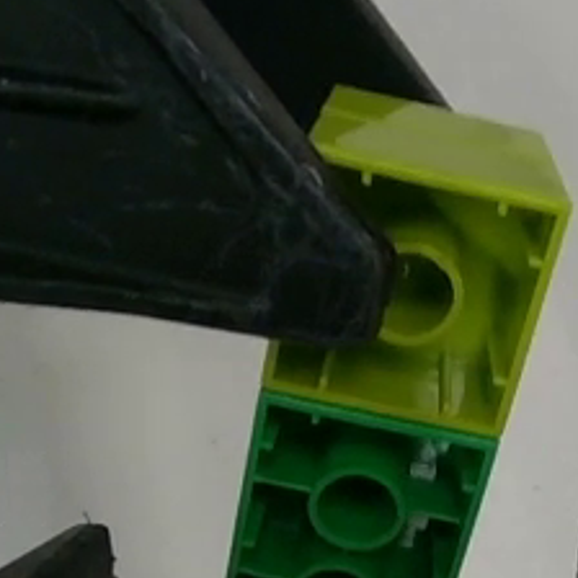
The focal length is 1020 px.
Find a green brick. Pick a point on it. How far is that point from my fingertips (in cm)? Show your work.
Where the fingertips would meet: pixel (346, 542), depth ≈ 14.9 cm
Green brick: pixel (349, 556), depth ≈ 14.2 cm
Forward = object depth − fingertip depth = 14.2 − 14.9 = -0.7 cm
Right of the fingertips ≈ 0.1 cm
Down from the fingertips ≈ 0.1 cm
Total distance = √(forward² + right² + down²) = √((-0.7)² + 0.1² + 0.1²) = 0.7 cm
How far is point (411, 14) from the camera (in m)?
0.534
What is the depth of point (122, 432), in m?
0.462
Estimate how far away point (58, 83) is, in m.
0.114
